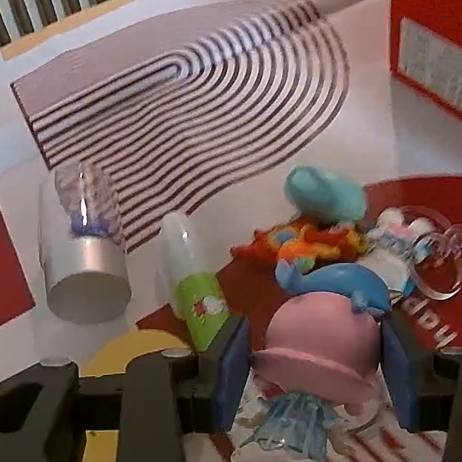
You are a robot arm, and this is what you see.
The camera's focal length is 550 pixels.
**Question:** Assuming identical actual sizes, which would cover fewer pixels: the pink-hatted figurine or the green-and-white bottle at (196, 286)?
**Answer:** the green-and-white bottle

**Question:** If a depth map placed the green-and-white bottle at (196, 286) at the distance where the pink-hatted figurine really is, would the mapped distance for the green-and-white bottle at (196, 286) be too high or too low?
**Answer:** too low

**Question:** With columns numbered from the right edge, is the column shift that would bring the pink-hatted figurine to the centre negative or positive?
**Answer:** positive

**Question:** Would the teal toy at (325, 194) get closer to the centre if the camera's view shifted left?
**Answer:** no

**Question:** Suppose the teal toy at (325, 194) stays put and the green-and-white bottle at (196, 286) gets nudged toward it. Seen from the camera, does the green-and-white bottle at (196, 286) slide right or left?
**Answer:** right

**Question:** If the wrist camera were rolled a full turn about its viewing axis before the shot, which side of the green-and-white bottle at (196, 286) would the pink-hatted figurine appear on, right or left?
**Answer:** right

